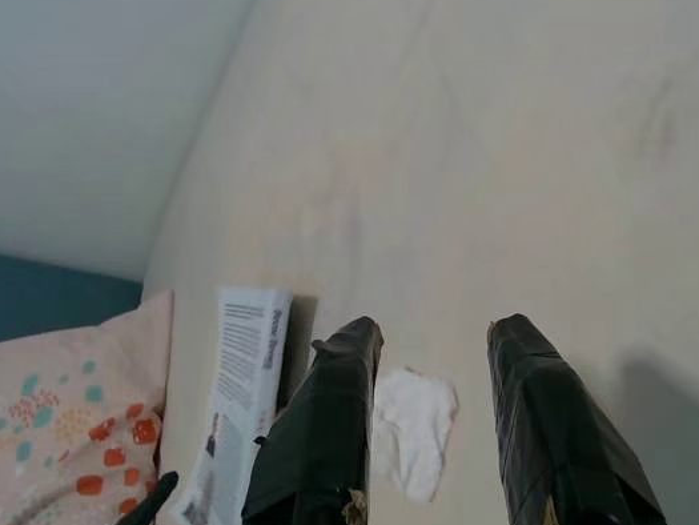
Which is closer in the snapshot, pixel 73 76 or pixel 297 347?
pixel 297 347

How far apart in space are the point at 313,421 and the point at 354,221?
26.0 centimetres

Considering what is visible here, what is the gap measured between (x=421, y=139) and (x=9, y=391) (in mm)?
812

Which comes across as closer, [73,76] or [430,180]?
[430,180]

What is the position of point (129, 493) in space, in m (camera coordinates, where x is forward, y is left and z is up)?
(0.728, 0.294, -0.310)

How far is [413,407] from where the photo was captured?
219 mm

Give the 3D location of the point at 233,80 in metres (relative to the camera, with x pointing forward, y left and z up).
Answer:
(0.836, 0.177, 0.278)

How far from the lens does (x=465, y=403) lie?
7.86 inches

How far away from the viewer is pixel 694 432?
0.400 feet

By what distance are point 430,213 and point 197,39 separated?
2.519 ft

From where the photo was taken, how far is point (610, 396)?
14.4 cm

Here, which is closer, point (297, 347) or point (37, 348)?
point (297, 347)

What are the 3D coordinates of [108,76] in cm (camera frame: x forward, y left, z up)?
(90.3, 39.4, 30.4)

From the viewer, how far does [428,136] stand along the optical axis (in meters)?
0.27

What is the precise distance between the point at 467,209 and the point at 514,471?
0.519 ft

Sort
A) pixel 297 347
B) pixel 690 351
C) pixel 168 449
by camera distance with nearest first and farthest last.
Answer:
pixel 690 351
pixel 297 347
pixel 168 449

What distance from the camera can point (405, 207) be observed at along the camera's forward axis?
276 millimetres

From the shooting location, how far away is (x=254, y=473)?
0.07 m

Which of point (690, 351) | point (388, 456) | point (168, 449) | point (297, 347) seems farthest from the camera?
point (168, 449)

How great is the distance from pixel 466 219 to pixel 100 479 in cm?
70.1

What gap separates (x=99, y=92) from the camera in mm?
917

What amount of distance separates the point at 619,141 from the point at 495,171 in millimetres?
59

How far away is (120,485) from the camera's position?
72.9 cm
